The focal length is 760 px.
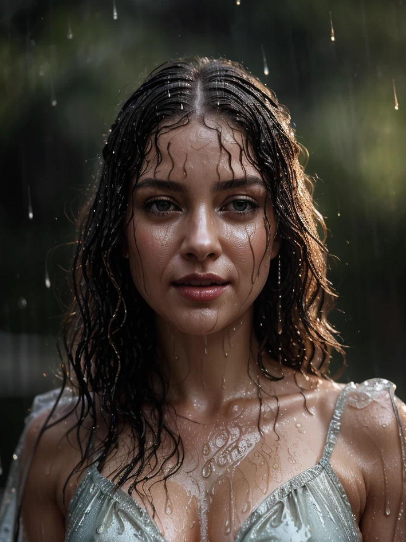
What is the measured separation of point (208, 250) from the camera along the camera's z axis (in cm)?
211

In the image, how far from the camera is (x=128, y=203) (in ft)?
7.55

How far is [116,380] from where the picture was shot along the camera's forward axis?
249 centimetres

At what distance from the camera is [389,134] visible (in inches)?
210

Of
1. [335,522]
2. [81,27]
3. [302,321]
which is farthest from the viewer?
[81,27]

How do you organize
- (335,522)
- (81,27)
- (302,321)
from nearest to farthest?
(335,522) < (302,321) < (81,27)

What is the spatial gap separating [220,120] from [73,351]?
113 cm

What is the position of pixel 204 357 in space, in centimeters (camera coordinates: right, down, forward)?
(1, 28, 247)

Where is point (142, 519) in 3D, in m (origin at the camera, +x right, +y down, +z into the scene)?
(-0.17, 0.71, 2.15)

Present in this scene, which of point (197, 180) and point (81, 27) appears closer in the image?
point (197, 180)

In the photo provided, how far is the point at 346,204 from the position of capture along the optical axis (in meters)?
5.52

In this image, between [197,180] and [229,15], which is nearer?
[197,180]

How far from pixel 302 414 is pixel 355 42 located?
3.82 metres

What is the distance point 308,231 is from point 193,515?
93cm

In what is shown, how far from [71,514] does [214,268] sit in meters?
0.88

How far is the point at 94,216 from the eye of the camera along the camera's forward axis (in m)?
2.45

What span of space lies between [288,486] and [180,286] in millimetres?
647

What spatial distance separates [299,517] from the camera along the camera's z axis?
6.88ft

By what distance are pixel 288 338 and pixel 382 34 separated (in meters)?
3.56

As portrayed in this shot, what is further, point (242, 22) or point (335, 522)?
point (242, 22)

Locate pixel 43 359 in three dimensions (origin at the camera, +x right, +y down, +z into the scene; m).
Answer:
(-1.27, 0.70, 6.01)

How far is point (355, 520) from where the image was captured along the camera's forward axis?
87.6 inches

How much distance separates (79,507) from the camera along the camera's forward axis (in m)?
2.28
